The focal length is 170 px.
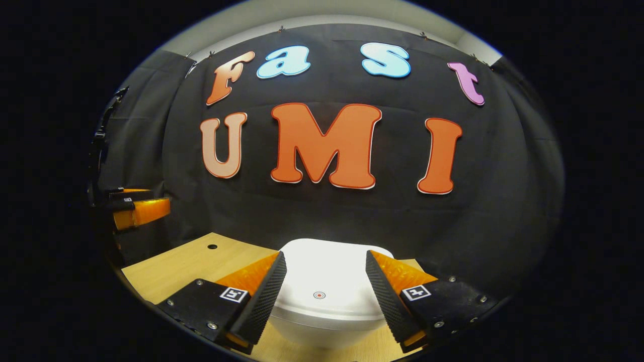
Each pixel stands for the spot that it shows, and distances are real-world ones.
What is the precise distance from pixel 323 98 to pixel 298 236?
1.897ft

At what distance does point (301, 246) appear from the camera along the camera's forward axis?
29.6 centimetres

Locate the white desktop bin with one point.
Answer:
(327, 296)

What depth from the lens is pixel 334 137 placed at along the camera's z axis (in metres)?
0.476

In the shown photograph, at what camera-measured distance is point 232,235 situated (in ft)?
2.270

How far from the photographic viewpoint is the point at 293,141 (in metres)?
0.504

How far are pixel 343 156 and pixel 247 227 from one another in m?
0.539

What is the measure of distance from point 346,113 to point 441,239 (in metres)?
0.656

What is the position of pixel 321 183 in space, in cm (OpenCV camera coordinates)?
(-0.5, -0.6, 52.9)

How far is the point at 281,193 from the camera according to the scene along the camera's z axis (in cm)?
56.8

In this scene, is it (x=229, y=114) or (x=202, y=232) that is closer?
(x=229, y=114)

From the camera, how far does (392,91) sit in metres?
0.403

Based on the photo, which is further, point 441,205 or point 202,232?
point 202,232

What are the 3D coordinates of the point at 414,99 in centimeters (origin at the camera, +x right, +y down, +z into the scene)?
(30.0, -31.9, 39.5)

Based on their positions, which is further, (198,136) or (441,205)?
(198,136)

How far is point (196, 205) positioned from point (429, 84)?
4.000ft

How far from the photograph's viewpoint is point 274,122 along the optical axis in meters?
0.502

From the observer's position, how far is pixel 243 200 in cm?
61.5
